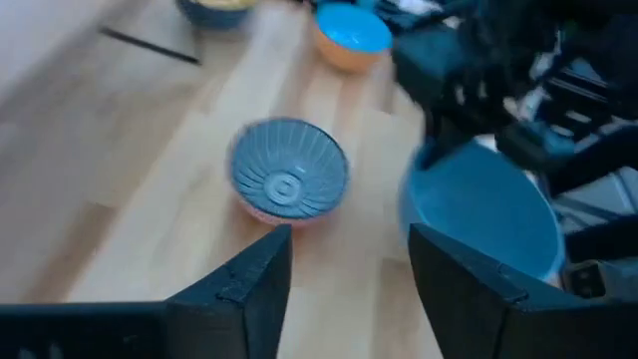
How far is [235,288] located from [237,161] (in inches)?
10.61

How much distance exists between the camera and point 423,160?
1.061 ft

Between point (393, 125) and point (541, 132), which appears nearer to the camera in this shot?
point (541, 132)

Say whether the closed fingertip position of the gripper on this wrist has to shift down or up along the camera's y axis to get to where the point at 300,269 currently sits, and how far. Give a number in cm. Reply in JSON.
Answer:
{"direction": "down", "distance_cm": 6.9}

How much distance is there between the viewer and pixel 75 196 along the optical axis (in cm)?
30.5

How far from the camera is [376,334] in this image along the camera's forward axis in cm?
31.0

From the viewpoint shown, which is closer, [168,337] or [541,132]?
[168,337]

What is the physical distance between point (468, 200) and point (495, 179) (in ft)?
0.119

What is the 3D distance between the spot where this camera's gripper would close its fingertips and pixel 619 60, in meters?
0.189

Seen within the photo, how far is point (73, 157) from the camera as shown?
1.070 ft

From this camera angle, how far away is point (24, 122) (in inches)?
13.08

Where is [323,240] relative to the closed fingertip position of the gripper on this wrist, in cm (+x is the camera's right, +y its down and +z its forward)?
(-0.8, 4.4, 24.0)

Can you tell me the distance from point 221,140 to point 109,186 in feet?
0.415

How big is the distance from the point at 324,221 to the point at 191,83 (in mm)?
254

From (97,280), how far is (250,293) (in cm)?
28.3

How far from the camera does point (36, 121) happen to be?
1.103 ft

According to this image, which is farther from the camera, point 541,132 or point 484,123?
point 484,123

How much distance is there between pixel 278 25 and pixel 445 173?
38.5cm

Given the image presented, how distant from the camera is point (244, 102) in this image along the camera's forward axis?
1.408 feet

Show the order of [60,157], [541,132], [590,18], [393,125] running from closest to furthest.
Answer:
[590,18]
[541,132]
[60,157]
[393,125]

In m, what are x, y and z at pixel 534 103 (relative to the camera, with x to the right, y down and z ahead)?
(0.387, -0.144, 0.581)

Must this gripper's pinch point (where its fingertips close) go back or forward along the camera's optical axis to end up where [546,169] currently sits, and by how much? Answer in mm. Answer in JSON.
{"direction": "forward", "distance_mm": 118}

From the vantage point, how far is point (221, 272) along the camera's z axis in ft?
0.231

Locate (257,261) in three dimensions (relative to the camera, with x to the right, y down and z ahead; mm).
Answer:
(-15, 19, 76)

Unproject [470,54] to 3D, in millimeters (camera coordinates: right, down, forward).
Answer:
(108, -94, 234)

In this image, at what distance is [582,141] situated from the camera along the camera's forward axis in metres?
0.731

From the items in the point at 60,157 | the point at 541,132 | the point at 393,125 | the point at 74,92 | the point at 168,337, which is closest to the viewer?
the point at 168,337
